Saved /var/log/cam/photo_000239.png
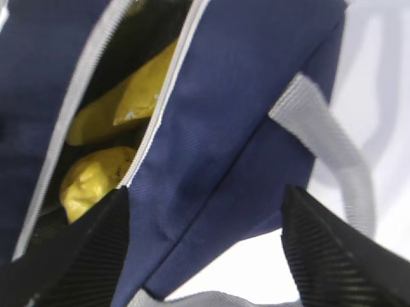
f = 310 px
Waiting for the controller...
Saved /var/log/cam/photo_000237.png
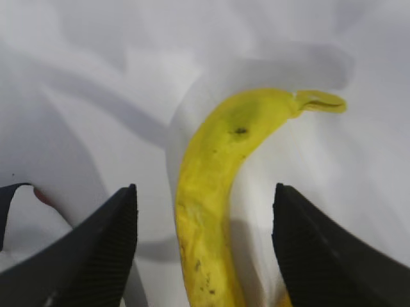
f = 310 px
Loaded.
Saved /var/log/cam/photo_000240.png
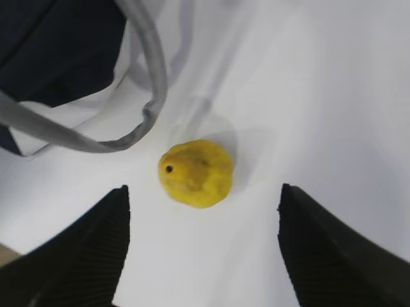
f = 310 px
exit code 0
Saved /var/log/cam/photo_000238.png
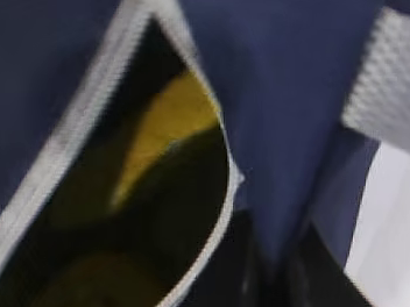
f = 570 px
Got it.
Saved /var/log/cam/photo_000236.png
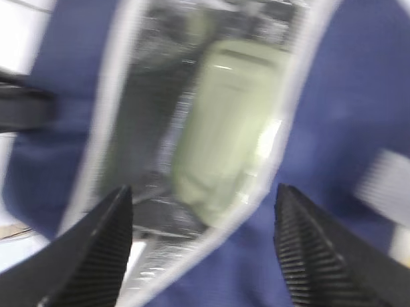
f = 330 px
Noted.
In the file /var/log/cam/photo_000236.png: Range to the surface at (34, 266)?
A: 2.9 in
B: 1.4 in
A

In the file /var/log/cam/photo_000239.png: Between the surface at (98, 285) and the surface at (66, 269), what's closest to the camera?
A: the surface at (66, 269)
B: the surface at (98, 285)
A

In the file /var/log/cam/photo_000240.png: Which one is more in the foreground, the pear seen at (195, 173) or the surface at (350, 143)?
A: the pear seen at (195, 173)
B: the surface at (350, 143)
A

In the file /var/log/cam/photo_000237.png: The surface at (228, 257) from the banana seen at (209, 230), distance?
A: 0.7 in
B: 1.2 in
B

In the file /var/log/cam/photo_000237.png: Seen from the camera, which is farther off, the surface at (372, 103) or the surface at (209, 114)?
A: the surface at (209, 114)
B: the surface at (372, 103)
A

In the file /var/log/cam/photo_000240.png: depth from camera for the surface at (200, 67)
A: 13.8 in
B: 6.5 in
A

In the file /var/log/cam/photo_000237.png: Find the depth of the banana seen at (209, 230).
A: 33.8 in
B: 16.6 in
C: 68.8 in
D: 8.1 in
D

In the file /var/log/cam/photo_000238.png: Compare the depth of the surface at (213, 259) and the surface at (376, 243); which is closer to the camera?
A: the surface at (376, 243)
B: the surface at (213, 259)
B

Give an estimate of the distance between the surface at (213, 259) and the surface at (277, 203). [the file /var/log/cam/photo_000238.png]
0.8 in

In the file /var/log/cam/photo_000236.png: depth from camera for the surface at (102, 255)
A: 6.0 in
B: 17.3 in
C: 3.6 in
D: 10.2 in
C

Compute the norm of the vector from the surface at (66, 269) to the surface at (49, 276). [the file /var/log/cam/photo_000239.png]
0.2 in

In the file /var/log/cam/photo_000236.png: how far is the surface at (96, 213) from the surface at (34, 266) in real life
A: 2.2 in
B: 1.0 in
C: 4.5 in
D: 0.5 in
B

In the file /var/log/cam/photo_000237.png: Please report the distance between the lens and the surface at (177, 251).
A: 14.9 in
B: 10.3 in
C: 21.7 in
B

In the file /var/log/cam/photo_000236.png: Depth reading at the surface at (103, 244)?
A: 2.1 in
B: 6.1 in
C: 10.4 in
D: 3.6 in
D

